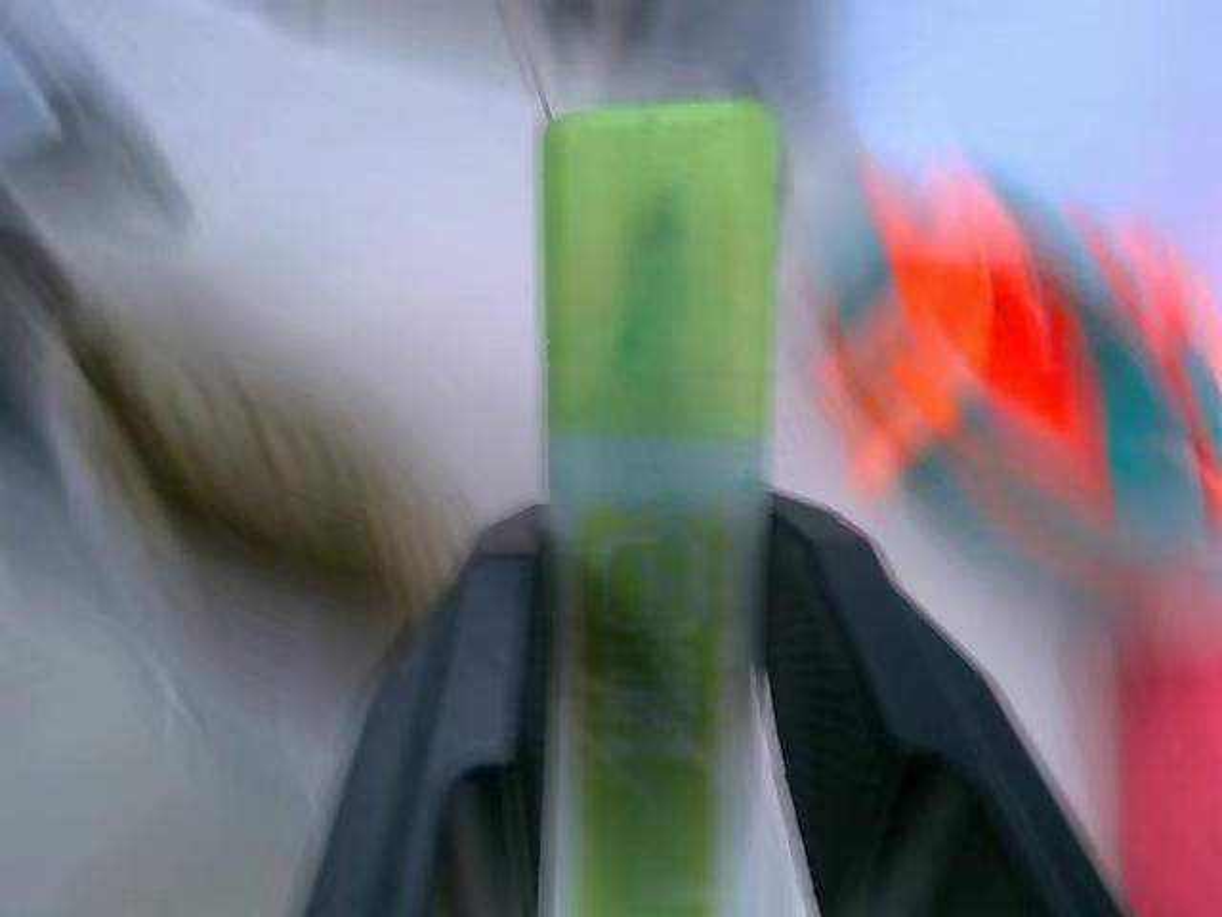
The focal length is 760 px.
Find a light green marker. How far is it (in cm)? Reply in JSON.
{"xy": [659, 195], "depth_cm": 7.9}
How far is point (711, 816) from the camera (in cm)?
8.9
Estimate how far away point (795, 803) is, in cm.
7.6
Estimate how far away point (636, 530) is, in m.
0.08
